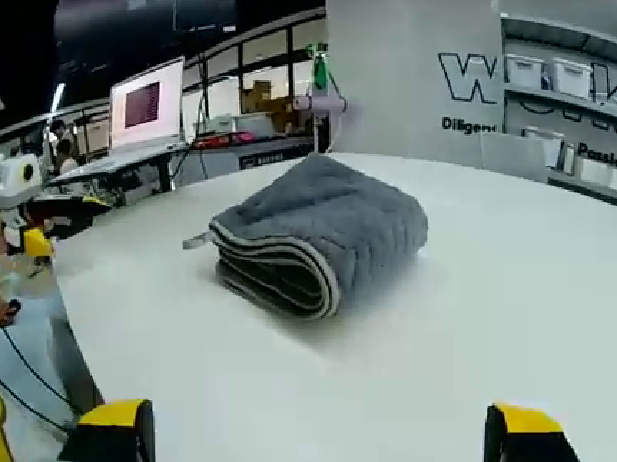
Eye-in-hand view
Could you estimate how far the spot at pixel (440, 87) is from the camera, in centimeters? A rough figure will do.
~231 centimeters.

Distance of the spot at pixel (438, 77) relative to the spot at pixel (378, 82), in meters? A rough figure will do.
~0.58 meters.

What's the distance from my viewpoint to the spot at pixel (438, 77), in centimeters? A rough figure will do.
~229 centimeters.

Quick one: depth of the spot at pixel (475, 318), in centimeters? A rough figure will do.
~22 centimeters.

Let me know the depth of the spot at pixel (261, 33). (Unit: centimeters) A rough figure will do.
~383 centimeters.

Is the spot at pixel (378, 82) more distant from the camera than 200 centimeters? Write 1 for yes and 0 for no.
1

